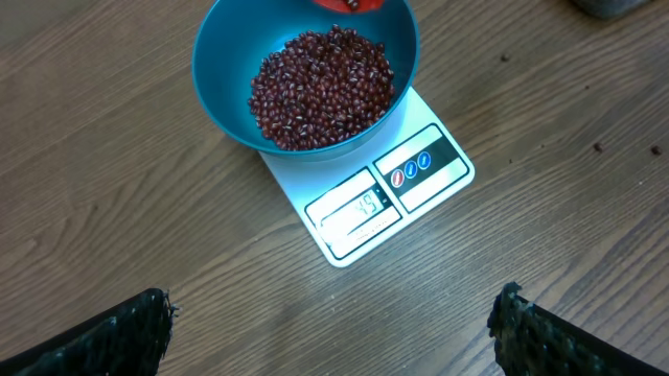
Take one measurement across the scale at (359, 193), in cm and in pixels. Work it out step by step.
True span ≈ 15.2 cm
Edge pixels: (298, 213), (440, 121)
Apparent span = √((440 − 298)² + (213 − 121)²) = 169 px
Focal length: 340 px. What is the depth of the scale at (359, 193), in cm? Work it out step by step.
Depth = focal length × true span ÷ apparent span = 340 × 15.2 ÷ 169 = 30.6 cm
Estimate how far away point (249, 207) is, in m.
0.327
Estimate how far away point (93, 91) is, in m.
0.384
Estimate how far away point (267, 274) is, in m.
0.308
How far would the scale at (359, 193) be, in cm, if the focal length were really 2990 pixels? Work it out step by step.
Depth = focal length × true span ÷ apparent span = 2990 × 15.2 ÷ 169 = 268.9 cm
